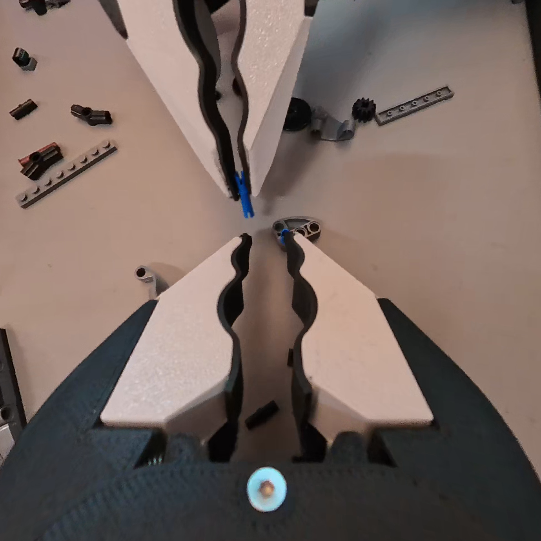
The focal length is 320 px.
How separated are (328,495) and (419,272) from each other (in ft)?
0.442

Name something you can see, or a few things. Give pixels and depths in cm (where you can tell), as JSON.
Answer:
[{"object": "short grey plate", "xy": [414, 105], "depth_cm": 18.5}, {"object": "black gear", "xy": [365, 109], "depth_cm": 18.1}, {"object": "blue pin", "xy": [244, 197], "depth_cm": 13.9}, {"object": "grey curved beam", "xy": [300, 228]}, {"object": "long grey plate", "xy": [66, 174], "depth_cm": 18.7}]

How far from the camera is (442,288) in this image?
158 millimetres

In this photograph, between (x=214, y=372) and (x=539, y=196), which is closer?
(x=214, y=372)

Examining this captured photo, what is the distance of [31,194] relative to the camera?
0.185 meters

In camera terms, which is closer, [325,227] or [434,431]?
[434,431]

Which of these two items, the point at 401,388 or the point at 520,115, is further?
the point at 520,115

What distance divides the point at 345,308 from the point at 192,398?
0.157 ft

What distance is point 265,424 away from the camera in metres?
0.146

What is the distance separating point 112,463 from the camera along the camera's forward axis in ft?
0.184

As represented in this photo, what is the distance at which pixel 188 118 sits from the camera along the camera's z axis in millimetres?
116

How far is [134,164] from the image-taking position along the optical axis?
0.624 ft

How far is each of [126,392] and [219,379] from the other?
2.0 centimetres

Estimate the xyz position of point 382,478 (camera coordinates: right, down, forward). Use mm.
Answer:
(18, 33, 50)

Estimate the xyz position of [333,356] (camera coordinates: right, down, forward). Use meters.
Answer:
(0.015, 0.021, 0.076)

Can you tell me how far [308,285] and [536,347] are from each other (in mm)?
125

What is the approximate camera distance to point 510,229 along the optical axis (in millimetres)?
164

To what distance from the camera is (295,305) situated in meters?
0.110
